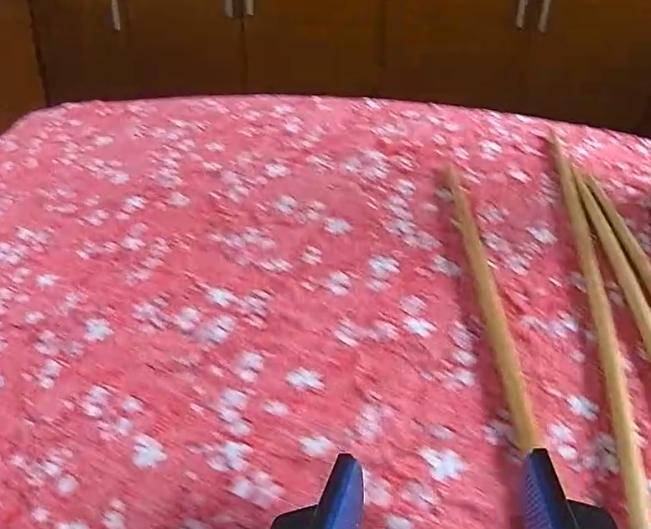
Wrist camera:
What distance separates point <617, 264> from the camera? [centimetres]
It's 20.4 cm away.
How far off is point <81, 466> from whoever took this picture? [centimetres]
Approximately 14.9 cm.
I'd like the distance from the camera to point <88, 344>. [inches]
7.5 in, roughly.
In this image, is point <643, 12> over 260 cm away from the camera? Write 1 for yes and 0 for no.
0
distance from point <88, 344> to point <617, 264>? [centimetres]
roughly 22.7 cm
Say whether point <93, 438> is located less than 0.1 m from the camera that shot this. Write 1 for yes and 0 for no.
0
